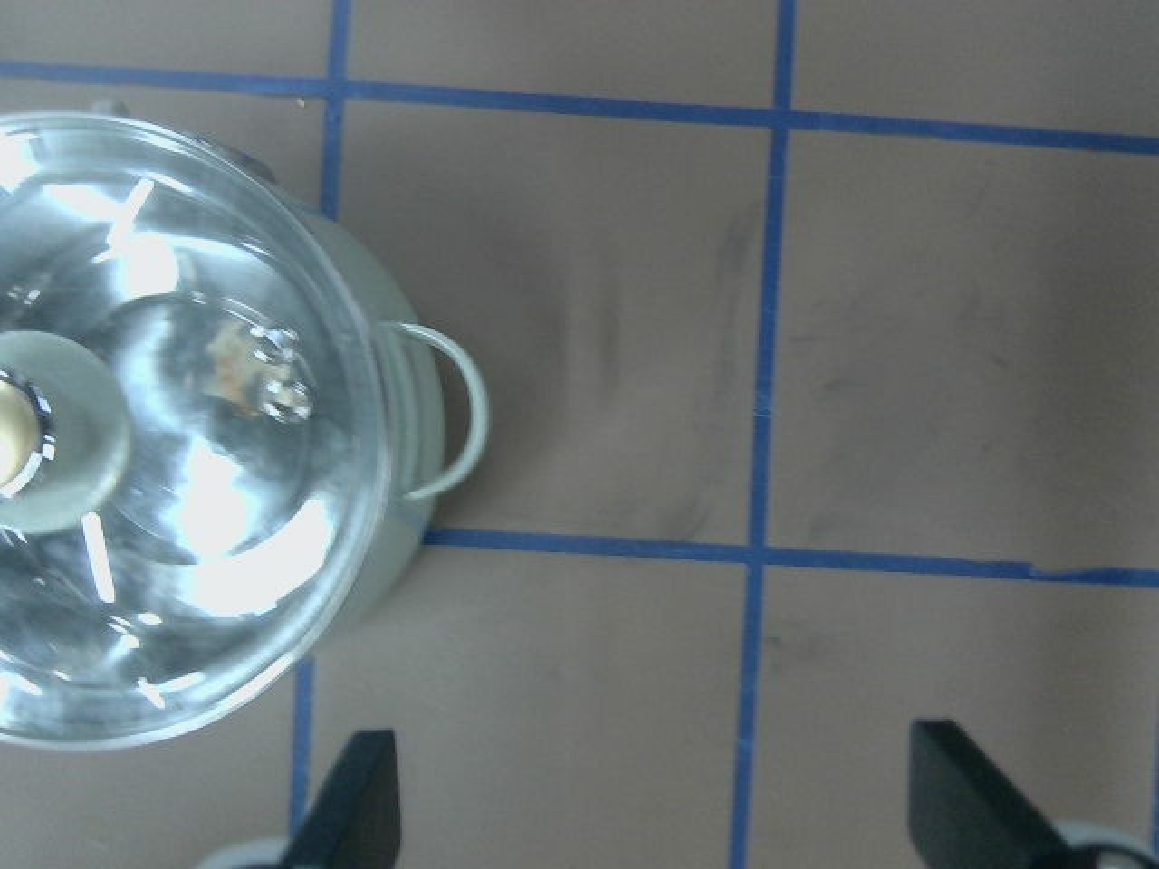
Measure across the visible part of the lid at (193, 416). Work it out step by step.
True size ~ 23.9 cm
Opposite edges: (193, 140), (193, 726)
Size in the image = 726 - 140 = 586 px
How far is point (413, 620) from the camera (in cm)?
46.0
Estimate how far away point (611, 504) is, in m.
0.460
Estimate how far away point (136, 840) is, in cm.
46.2
